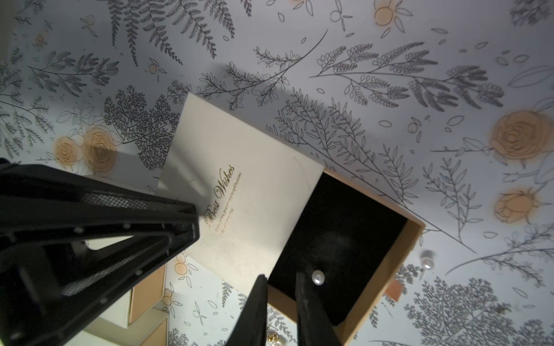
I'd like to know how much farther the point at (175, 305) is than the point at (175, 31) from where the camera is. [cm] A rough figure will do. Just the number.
3

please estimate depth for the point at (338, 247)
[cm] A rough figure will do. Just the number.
13

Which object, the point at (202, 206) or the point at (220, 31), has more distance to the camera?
point at (220, 31)

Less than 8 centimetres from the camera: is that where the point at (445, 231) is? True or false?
false

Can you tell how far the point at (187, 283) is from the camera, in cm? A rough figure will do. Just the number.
18

